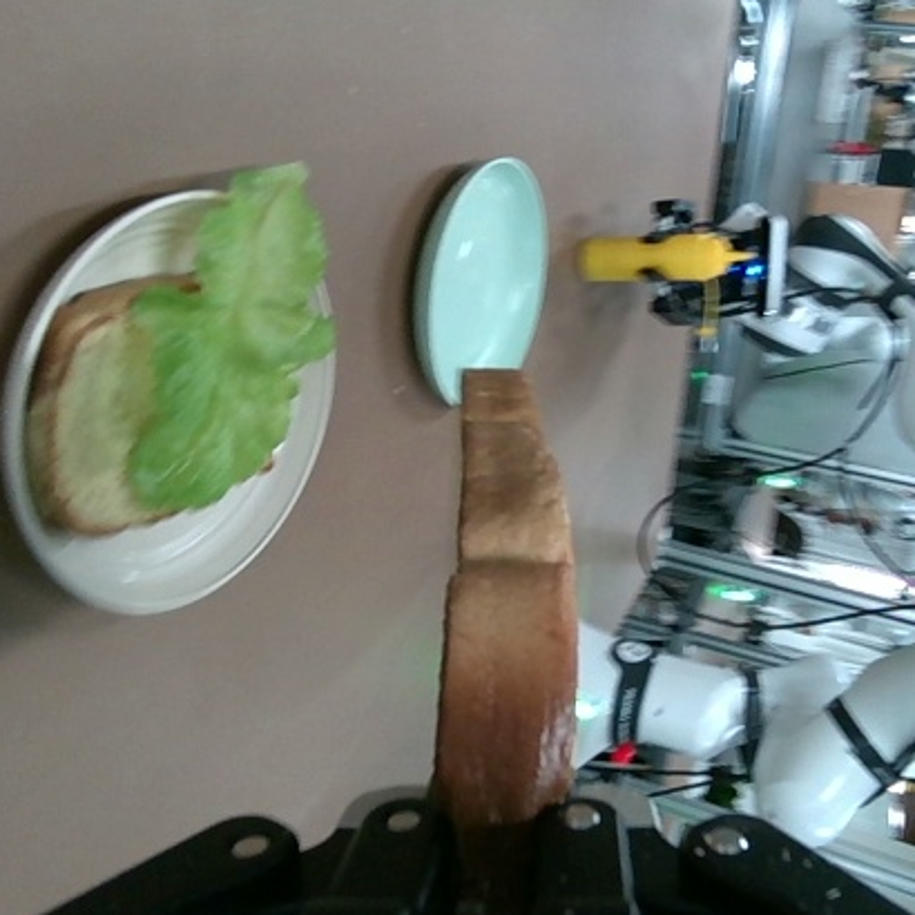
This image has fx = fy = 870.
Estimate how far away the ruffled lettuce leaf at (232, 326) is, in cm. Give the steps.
Real size ≈ 15.2 cm
Endpoints: (230, 488), (235, 176)
Apparent size = √((235 − 230)² + (488 − 176)²) = 312 px
Distance = focal length × real size / apparent size = 870 × 15.2 / 312 = 42.4 cm
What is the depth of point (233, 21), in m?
0.41
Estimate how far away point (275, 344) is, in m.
0.43
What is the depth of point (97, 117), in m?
0.35
